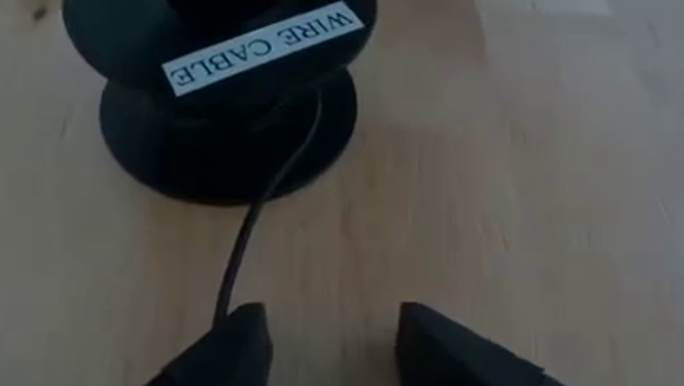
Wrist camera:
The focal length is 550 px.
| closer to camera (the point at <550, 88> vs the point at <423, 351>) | the point at <423, 351> |
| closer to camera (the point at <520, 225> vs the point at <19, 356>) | the point at <19, 356> |
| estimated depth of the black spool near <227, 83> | 10.1cm |
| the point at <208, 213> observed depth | 12.0cm |
